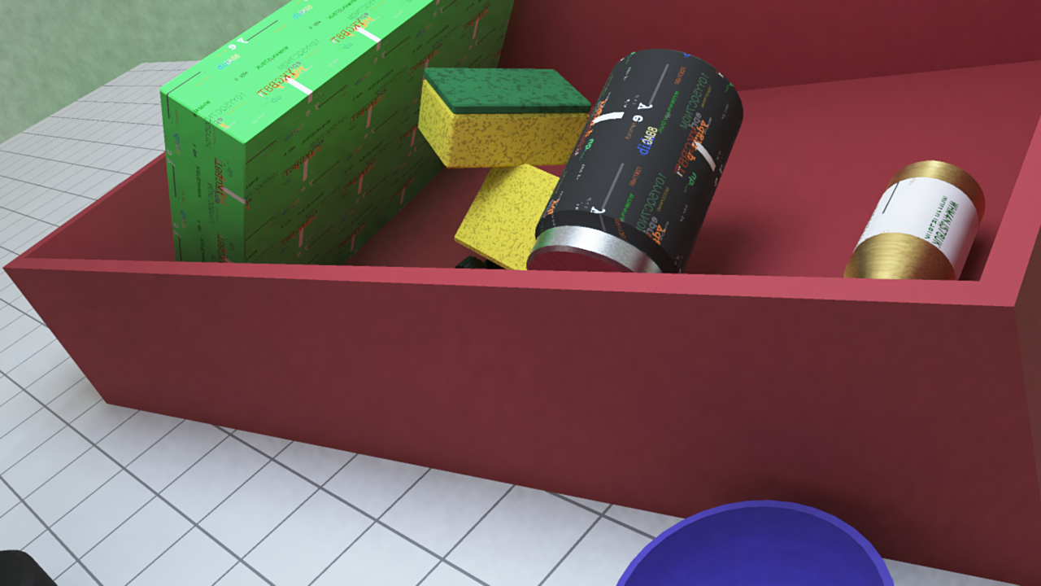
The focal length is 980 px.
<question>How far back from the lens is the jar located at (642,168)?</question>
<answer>45.3cm</answer>
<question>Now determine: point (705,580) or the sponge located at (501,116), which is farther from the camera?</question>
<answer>The sponge located at (501,116)</answer>
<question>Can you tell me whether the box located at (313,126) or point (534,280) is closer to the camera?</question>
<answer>Point (534,280)</answer>
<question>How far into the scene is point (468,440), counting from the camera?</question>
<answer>46.2cm</answer>
